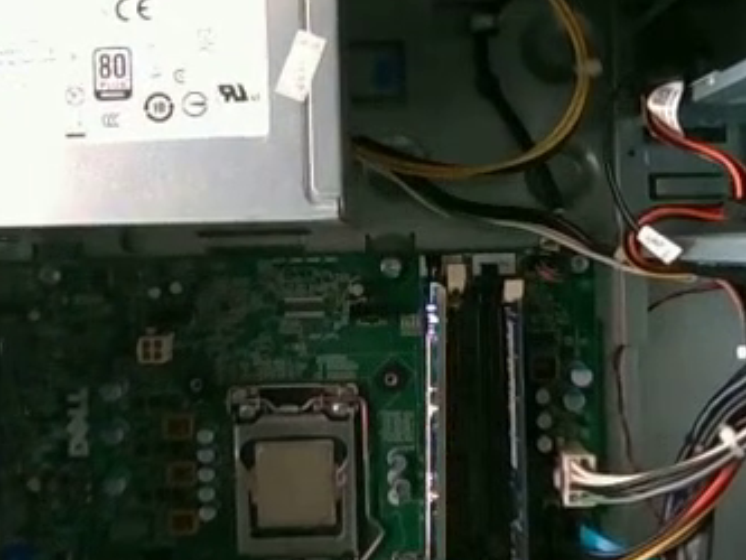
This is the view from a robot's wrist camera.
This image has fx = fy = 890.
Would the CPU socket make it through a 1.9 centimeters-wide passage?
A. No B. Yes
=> A
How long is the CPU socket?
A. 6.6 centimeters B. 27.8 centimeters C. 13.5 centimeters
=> A
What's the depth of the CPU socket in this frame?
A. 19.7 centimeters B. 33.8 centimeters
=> B
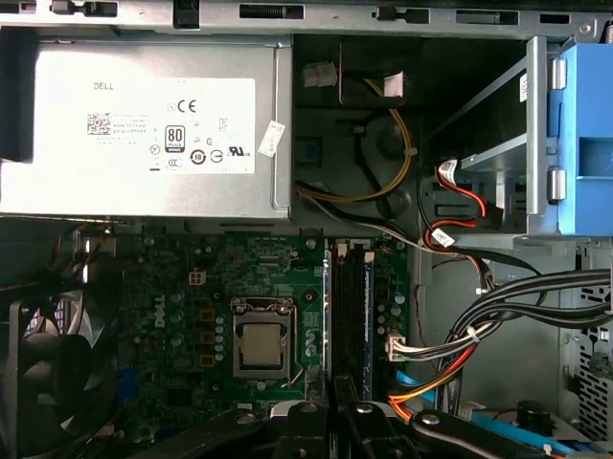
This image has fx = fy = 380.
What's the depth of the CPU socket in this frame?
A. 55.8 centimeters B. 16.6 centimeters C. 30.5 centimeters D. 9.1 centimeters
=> C
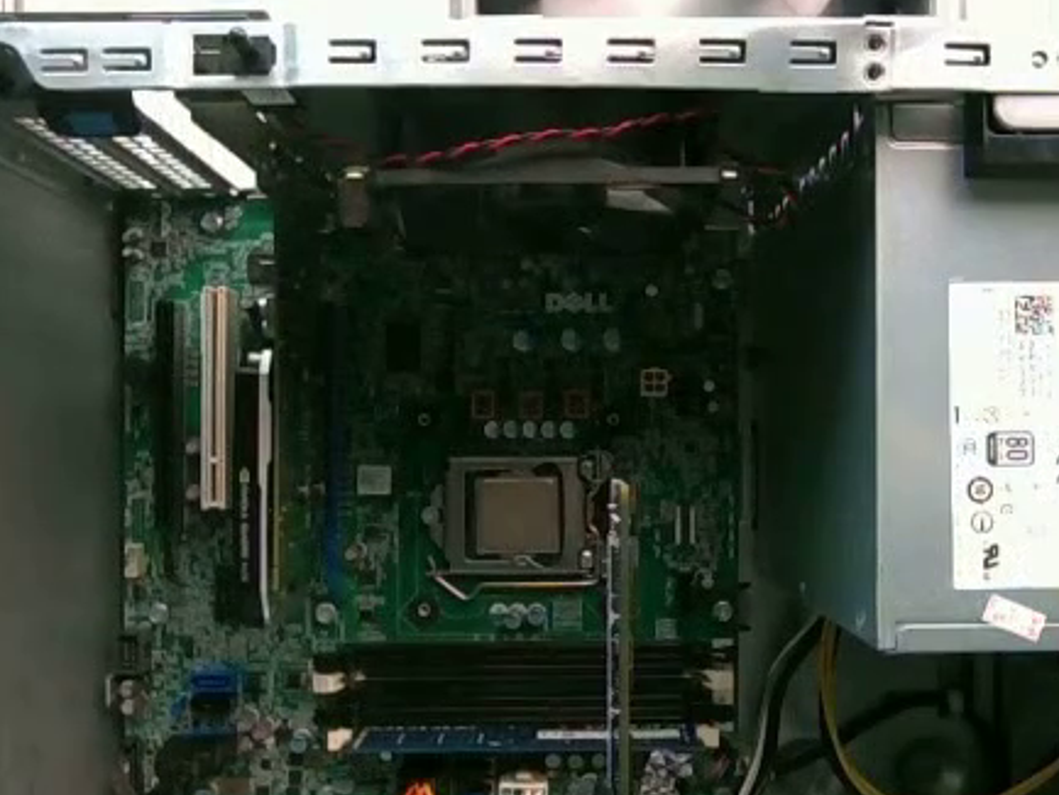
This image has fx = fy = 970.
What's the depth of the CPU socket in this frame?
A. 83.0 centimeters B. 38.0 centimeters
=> B
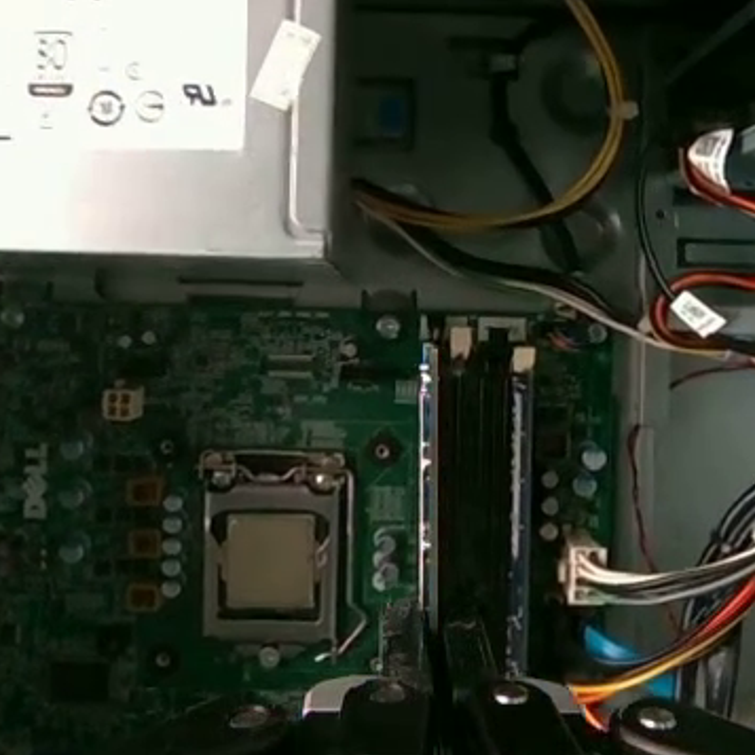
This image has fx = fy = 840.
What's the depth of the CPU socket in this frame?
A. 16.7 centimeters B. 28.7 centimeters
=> B
